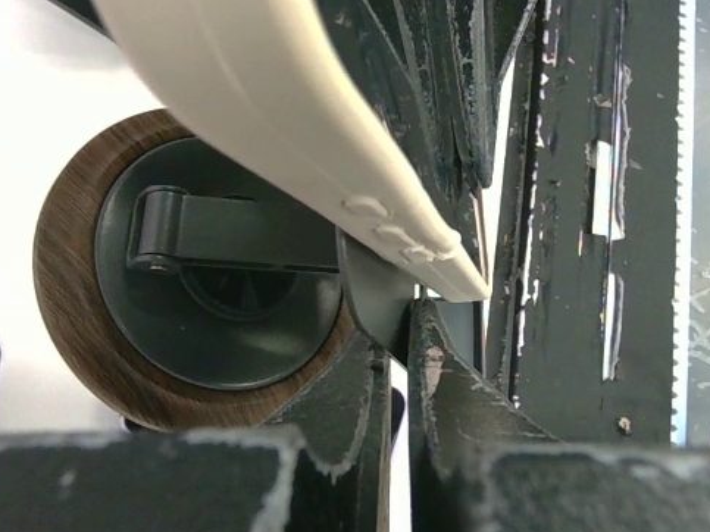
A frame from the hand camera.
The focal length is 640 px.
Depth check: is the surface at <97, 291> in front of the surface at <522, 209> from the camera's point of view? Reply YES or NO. YES
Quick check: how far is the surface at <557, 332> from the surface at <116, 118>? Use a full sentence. The 3D distance between the surface at <557, 332> and the surface at <116, 118> comes to 30.4 cm.
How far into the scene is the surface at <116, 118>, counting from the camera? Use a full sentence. Along the camera's viewing axis, the surface at <116, 118> is 38.3 cm out.
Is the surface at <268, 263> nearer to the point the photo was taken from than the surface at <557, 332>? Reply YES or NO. YES
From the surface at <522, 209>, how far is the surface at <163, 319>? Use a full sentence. The direct distance between the surface at <522, 209> and the surface at <163, 319> works out to 31.0 cm.
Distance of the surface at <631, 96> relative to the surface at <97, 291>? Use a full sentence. Between the surface at <97, 291> and the surface at <631, 96>, the distance is 41.6 cm.
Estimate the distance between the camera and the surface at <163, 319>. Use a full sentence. The camera is separated from the surface at <163, 319> by 16.2 cm.
